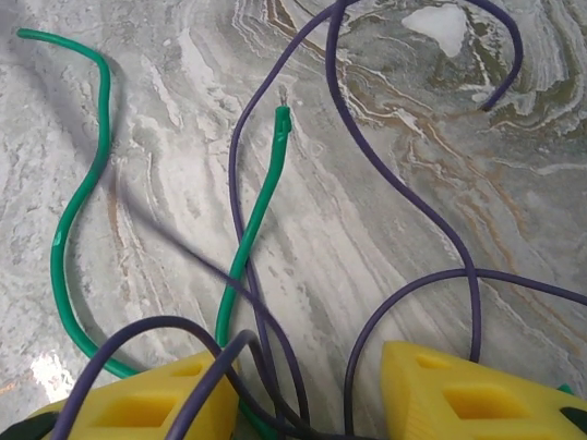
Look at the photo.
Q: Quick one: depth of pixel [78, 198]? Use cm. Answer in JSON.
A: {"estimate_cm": 12.2}
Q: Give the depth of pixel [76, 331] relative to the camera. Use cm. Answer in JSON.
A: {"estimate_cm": 10.8}
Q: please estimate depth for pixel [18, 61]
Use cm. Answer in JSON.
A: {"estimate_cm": 14.7}
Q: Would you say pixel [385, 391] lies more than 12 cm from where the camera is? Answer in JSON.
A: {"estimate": false}
